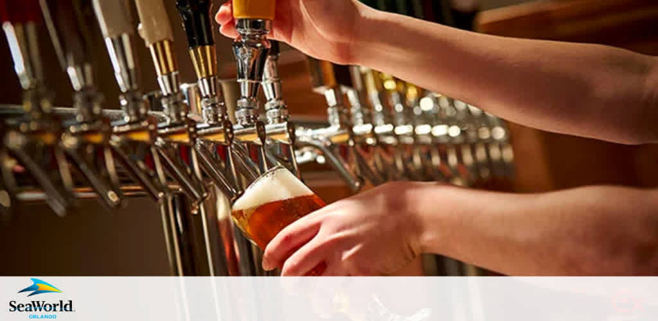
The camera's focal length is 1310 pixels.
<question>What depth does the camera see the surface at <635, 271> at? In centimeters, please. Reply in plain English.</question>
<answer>The surface at <635, 271> sits 126.2cm from the camera.</answer>
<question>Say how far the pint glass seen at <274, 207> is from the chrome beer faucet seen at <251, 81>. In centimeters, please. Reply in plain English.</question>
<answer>The straight-line distance between the pint glass seen at <274, 207> and the chrome beer faucet seen at <251, 81> is 13.4cm.</answer>
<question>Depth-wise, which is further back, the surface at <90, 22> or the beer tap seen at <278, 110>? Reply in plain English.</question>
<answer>When the surface at <90, 22> and the beer tap seen at <278, 110> are compared by camera distance, the farther is the beer tap seen at <278, 110>.</answer>
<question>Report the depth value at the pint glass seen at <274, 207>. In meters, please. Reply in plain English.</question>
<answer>Along the camera's viewing axis, the pint glass seen at <274, 207> is 1.261m out.</answer>
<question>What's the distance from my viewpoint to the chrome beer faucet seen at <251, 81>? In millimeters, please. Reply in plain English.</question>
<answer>The chrome beer faucet seen at <251, 81> lies at roughly 1305mm from the camera.</answer>
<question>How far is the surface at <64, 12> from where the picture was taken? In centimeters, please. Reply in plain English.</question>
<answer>Relative to the camera, the surface at <64, 12> sits at a depth of 120.3cm.</answer>
